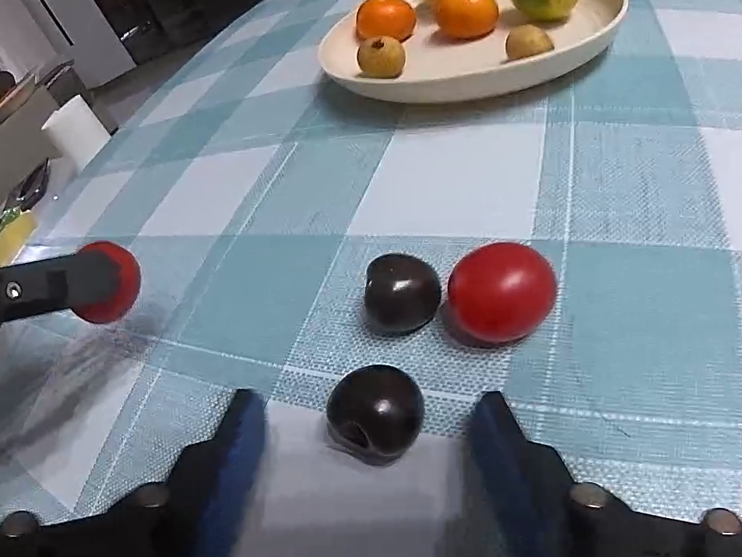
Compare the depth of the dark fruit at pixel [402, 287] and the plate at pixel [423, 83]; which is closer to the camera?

The dark fruit

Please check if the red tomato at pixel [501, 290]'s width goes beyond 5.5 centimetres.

No

